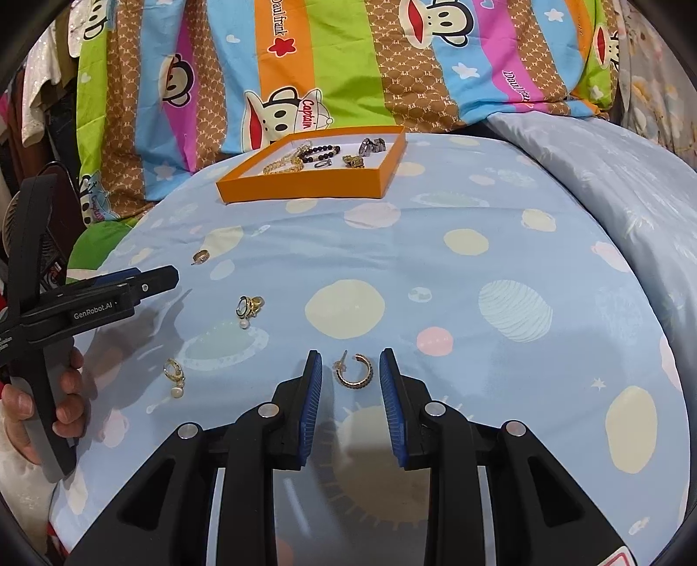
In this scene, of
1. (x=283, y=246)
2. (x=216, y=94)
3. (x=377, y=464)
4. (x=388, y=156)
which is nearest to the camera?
(x=377, y=464)

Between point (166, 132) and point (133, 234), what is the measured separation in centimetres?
41.5

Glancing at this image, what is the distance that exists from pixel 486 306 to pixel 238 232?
0.23 metres

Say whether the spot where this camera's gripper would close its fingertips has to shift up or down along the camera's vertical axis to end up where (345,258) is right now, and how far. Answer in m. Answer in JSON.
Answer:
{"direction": "up", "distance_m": 0.062}

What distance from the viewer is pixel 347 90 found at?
0.47 metres

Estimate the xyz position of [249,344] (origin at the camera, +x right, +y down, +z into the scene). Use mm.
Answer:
(-61, 31, 155)

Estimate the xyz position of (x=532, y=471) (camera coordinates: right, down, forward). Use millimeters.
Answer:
(50, 49, 49)

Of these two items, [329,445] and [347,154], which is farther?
[347,154]

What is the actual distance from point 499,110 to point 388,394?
581mm

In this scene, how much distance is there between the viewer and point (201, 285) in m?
0.20

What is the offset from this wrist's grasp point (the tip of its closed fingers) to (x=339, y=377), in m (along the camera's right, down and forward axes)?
(-0.006, 0.006, 0.003)

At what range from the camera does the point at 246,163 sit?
1.094ft

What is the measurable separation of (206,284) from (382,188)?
0.602 ft

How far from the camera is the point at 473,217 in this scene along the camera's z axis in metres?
0.21

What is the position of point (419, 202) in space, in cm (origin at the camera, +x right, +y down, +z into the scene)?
(6.5, -8.5, 23.7)

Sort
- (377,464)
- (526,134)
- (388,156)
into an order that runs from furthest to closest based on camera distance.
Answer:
(526,134)
(388,156)
(377,464)

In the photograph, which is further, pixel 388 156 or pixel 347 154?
pixel 347 154

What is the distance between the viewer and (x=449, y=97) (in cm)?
42.7

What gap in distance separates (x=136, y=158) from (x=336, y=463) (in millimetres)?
800

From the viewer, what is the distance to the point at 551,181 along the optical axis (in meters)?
0.25

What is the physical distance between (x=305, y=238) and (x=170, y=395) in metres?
0.16

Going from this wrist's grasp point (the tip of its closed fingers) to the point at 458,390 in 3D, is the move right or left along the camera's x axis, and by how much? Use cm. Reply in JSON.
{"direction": "right", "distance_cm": 5.1}

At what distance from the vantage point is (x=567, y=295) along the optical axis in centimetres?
13.9

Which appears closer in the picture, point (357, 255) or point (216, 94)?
point (357, 255)

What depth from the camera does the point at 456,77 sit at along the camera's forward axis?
0.43 meters

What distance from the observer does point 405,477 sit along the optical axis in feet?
0.31

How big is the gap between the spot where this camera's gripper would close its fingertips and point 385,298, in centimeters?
5.2
